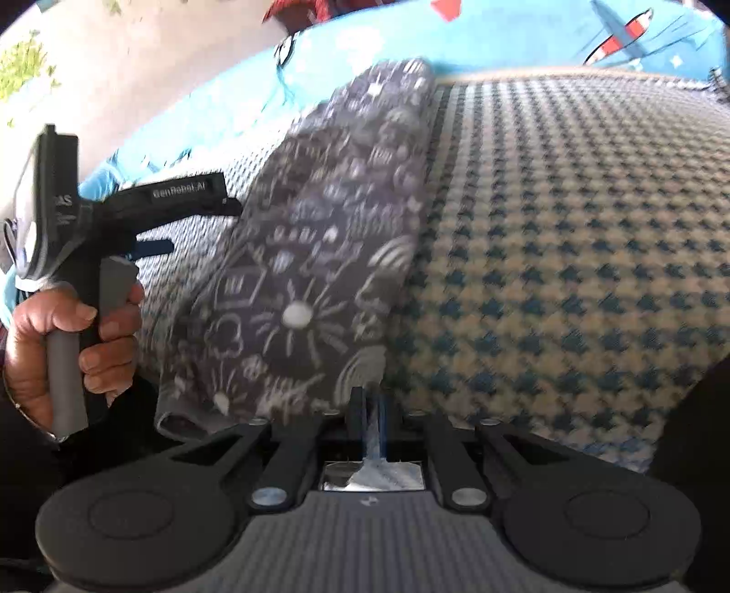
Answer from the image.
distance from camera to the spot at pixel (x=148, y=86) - 1073 mm.
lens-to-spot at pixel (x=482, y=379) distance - 165 mm.
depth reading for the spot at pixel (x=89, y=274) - 159 mm.
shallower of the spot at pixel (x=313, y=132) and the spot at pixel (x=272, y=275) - The spot at pixel (x=272, y=275).
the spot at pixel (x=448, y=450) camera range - 73 mm.
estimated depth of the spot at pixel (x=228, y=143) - 651 mm.
